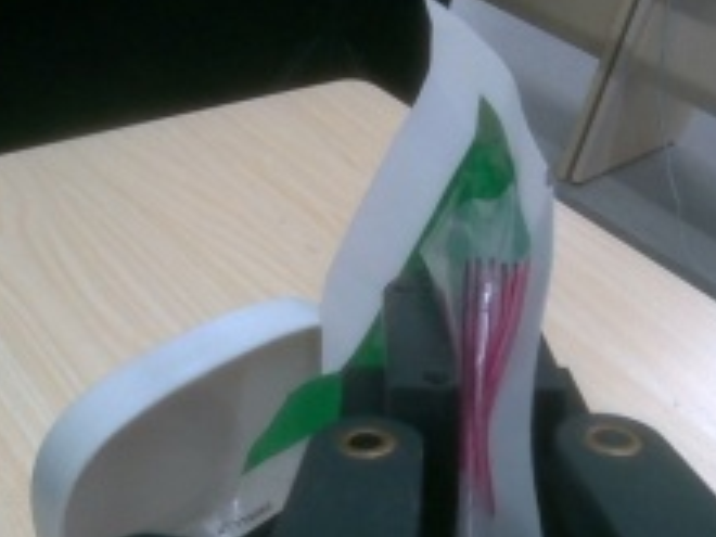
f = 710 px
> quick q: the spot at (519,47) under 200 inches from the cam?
yes
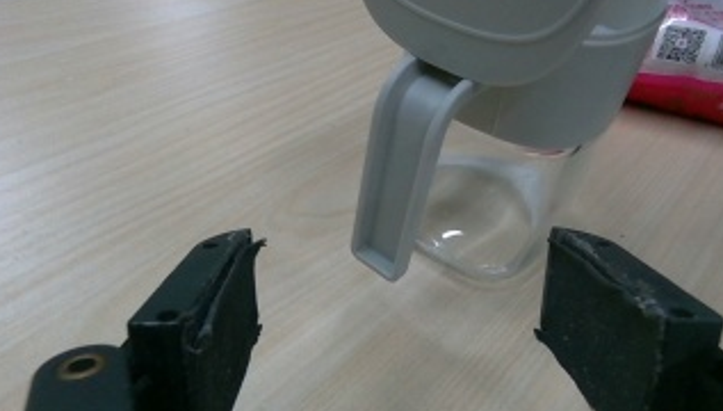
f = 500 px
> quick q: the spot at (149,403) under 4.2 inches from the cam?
yes
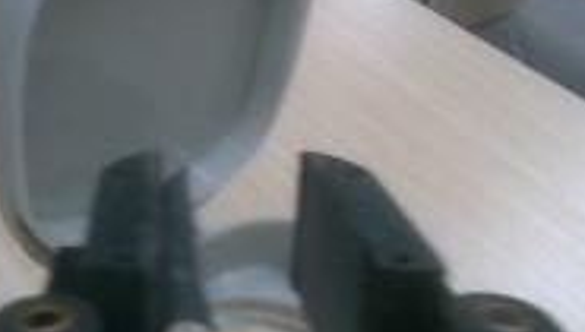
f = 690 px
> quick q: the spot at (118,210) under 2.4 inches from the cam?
no
